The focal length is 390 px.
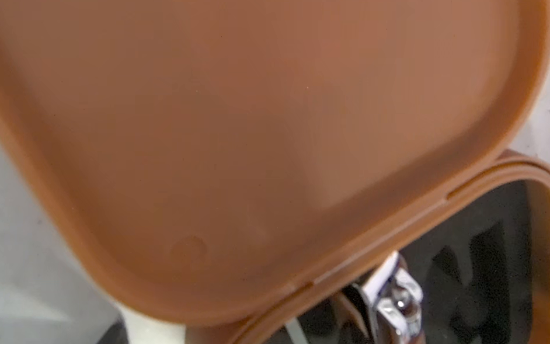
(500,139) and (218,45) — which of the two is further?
(500,139)

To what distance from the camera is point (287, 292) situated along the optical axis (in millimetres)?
85

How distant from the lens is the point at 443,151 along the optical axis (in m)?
0.093

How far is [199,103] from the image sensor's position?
0.231ft

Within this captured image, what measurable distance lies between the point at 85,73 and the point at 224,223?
0.122ft

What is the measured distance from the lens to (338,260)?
0.087 meters

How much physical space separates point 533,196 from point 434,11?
2.30 inches

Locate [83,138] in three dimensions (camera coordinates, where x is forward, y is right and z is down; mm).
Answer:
(65, -33, -6)

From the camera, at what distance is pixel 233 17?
67 millimetres

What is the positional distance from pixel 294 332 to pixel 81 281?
49 mm

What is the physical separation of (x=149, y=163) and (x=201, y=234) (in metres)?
0.017

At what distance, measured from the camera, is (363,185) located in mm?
89

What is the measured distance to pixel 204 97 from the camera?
0.230 ft

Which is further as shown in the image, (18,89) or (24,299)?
(24,299)

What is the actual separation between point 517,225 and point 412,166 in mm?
45

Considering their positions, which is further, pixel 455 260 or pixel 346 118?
pixel 455 260

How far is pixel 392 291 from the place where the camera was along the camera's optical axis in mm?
95

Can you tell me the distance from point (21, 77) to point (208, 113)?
0.102 feet

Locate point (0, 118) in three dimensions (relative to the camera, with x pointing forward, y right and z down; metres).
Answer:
(0.057, -0.042, -0.008)

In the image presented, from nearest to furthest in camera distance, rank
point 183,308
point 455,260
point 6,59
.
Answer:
1. point 6,59
2. point 183,308
3. point 455,260

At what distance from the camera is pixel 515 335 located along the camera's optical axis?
139 millimetres

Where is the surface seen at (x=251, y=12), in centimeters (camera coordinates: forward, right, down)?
(6.8, -0.4, -2.7)

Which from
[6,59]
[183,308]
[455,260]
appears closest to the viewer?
[6,59]
